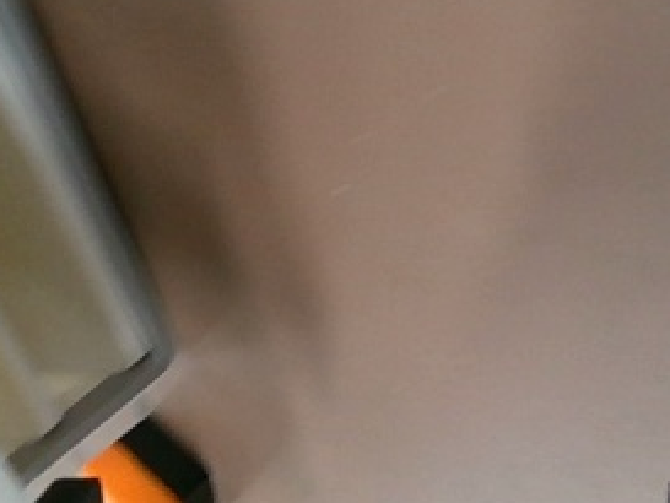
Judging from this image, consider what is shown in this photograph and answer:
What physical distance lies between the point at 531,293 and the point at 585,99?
0.297 ft

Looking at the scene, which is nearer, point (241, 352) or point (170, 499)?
point (241, 352)

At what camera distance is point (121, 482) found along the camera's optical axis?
2.422 feet

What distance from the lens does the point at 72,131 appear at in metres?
0.538

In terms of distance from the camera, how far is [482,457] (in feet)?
1.396

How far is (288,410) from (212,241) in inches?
4.56

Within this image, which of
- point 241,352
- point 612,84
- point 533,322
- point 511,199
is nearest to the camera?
point 612,84

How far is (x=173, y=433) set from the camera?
2.446ft

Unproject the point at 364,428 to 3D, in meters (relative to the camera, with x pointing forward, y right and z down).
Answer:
(0.497, 0.016, 0.090)

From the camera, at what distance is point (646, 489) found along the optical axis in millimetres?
349

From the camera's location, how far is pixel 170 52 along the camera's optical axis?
16.58 inches

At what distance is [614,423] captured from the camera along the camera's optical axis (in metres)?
0.341

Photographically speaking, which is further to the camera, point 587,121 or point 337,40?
point 337,40

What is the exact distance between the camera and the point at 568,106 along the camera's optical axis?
0.883 feet

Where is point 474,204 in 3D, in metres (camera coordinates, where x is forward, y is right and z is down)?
(0.327, 0.049, -0.016)

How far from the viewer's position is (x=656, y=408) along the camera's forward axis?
0.318 m

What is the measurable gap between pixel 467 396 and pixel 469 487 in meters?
0.068

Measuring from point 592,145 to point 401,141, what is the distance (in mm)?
84

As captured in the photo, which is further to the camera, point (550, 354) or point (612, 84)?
point (550, 354)

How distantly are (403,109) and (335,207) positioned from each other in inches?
3.14

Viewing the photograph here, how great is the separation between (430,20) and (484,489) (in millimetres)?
238

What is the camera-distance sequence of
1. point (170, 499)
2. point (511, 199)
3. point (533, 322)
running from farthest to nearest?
point (170, 499) > point (533, 322) > point (511, 199)

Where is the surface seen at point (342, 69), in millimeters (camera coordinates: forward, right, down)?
(338, 3, -65)
